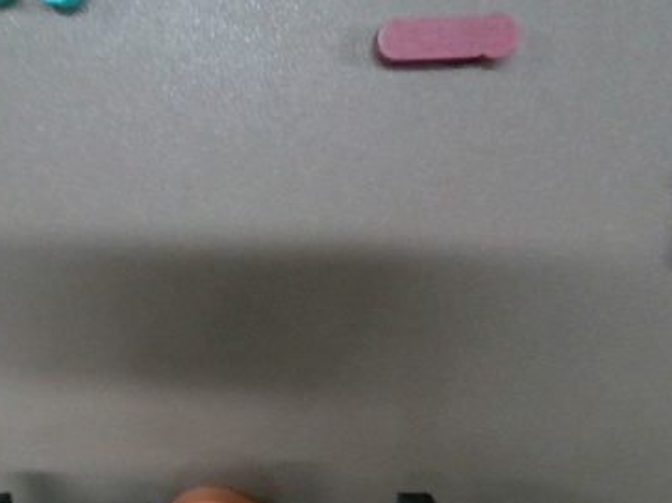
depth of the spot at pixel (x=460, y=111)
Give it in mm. The spot at pixel (x=460, y=111) is at a depth of 158 millimetres.
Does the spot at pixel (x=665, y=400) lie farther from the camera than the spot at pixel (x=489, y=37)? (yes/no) yes
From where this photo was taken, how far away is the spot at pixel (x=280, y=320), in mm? The scene depth at the spot at pixel (x=280, y=320) is 159 millimetres.
